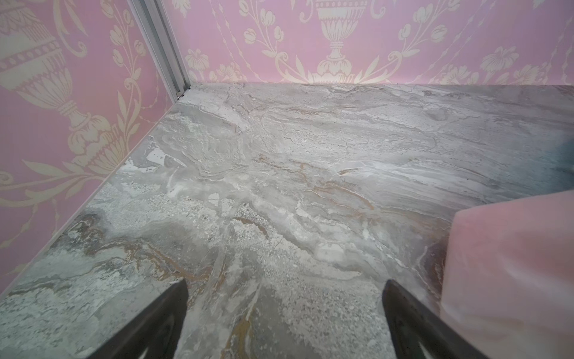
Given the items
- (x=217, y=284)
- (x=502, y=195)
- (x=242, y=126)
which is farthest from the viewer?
(x=242, y=126)

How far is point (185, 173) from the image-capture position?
0.234m

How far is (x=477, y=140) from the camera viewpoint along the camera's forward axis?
0.824 ft

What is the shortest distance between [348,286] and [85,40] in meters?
0.411

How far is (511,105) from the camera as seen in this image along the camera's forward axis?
0.297 meters

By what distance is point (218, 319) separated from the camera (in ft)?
0.459

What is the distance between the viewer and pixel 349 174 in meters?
0.223

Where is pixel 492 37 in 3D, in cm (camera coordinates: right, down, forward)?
(33.8, -21.1, 32.8)

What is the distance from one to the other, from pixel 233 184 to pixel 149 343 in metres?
0.159

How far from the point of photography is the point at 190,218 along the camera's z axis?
19.5 cm

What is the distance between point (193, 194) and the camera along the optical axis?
0.702 feet

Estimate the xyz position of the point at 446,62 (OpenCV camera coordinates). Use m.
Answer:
(0.289, -0.189, 0.360)

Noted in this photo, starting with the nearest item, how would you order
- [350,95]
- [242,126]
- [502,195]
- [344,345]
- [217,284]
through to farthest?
1. [344,345]
2. [217,284]
3. [502,195]
4. [242,126]
5. [350,95]

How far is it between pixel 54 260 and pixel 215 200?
0.452ft

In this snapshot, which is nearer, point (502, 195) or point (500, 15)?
point (502, 195)

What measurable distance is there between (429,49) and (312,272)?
40.7 cm

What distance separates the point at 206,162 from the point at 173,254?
108mm

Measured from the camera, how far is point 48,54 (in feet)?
0.753

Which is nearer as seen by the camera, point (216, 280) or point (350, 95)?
point (216, 280)

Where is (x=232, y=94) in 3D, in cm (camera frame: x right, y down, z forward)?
(-9.3, -13.7, 36.0)

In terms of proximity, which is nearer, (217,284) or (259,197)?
(217,284)

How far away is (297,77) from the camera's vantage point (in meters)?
0.409

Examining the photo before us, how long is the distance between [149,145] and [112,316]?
19.2 cm
